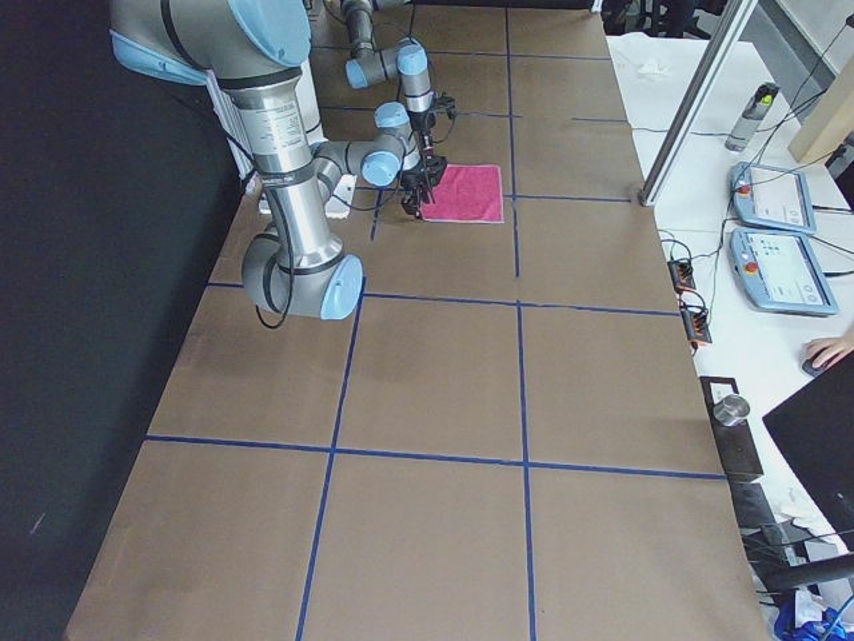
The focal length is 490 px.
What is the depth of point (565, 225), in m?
1.393
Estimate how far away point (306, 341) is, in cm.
117.1
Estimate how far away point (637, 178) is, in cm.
149.8
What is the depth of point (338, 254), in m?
0.832
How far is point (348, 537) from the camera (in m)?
0.926
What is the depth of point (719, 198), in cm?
161.4
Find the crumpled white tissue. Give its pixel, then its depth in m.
(653, 67), 2.038 m
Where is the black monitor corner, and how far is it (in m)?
(814, 428), 0.880 m
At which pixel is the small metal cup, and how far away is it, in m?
(730, 410), 1.077 m
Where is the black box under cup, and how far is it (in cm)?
(738, 454), 105.2 cm
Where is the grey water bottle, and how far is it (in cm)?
(759, 103), 162.6 cm
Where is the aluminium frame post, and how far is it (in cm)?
(737, 20), 101.3 cm
